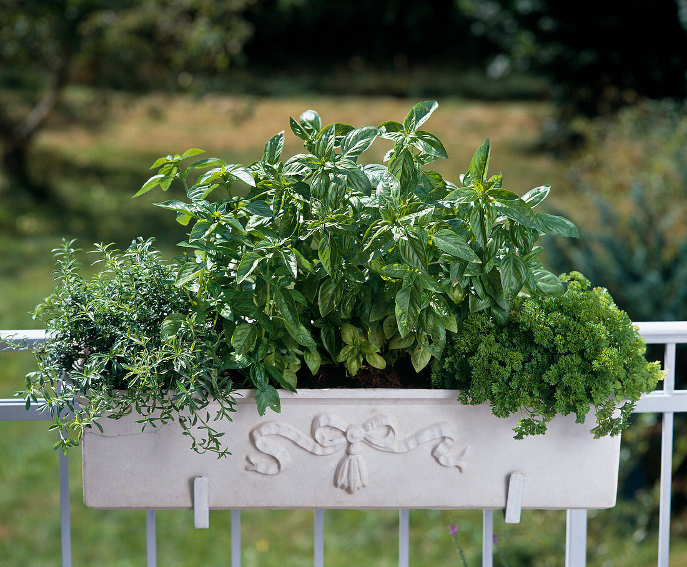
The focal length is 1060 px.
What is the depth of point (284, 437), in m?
1.540
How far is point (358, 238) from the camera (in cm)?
148.7
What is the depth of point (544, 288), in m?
1.560
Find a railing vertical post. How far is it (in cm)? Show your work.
Position in the image: (666, 462)
Edges: (662, 565), (671, 344)
Span in the image = √((671 − 662)² + (565 − 344)²) = 221 px
Real span ≈ 36.5 cm
Depth = focal length × real span ÷ span in the image = 1060 × 36.5 ÷ 221 = 175.1 cm
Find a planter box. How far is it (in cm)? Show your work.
Position in the image: (355, 456)
Edges: (83, 459), (619, 451)
Span in the image = √((619 − 83)² + (459 − 451)²) = 536 px
Real span ≈ 78.8 cm
Depth = focal length × real span ÷ span in the image = 1060 × 78.8 ÷ 536 = 155.8 cm
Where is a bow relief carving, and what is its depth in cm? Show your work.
Position in the image: (353, 443)
Edges: (246, 457), (468, 446)
Span in the image = √((468 − 246)² + (457 − 446)²) = 222 px
Real span ≈ 32.4 cm
Depth = focal length × real span ÷ span in the image = 1060 × 32.4 ÷ 222 = 154.7 cm
